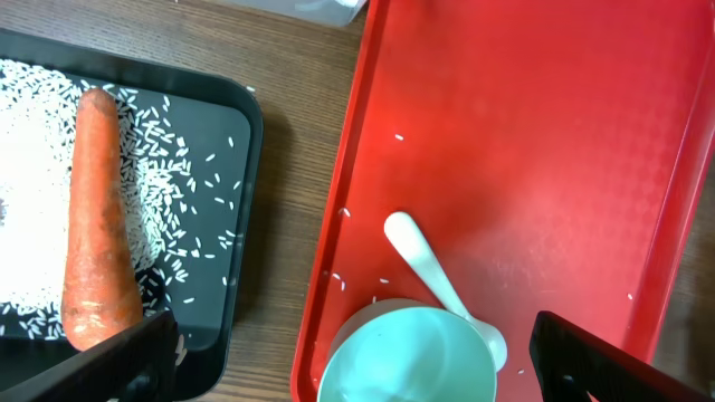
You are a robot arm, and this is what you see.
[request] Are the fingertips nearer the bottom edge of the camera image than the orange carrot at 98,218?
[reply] Yes.
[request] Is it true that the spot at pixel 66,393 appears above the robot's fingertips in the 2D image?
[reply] No.
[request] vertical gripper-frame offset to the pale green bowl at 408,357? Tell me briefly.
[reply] Looks like 6 inches down.
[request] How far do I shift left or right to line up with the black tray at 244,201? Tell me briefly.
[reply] Something like 3 inches to the left.
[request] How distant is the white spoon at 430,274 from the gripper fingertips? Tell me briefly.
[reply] 7 inches from the fingertips.
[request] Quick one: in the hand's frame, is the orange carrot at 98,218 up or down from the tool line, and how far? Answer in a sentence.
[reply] Shift 1 inch down.
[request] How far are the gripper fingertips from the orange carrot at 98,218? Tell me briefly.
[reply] About 7 inches from the orange carrot at 98,218.
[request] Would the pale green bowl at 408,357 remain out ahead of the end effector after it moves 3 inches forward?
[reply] yes
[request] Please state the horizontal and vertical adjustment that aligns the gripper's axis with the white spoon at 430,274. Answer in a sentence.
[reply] The gripper should go 2 inches to the right and 4 inches down.
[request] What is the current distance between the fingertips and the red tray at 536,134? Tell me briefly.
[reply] About 10 inches straight-line.
